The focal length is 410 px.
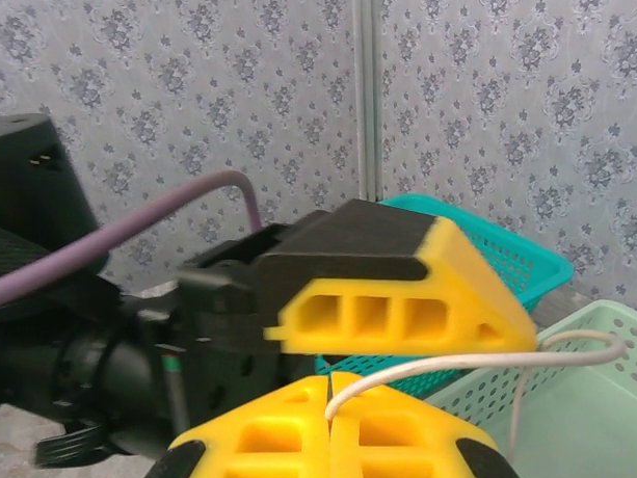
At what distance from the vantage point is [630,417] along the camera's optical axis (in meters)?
0.366

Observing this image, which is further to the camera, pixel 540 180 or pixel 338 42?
pixel 338 42

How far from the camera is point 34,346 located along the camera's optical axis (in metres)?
0.142

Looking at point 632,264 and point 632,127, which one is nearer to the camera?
point 632,127

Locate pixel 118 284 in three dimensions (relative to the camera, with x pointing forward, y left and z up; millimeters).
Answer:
(673, 330, -75)

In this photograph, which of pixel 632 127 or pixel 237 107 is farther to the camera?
pixel 237 107

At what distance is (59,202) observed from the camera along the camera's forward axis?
0.135 m

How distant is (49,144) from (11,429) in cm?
43.8

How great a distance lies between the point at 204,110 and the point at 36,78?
217 mm

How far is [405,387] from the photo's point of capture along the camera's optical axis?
36.1 centimetres

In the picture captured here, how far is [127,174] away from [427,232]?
612 millimetres

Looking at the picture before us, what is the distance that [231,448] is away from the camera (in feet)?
0.205

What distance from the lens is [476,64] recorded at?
583 mm

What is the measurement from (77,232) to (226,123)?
561 mm

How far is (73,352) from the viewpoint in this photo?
138 mm

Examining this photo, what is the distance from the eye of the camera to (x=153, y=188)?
645 mm

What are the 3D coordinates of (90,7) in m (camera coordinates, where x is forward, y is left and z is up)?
(0.519, 0.291, 0.295)

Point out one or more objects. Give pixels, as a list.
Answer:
- whitish-cream cable (480, 357)
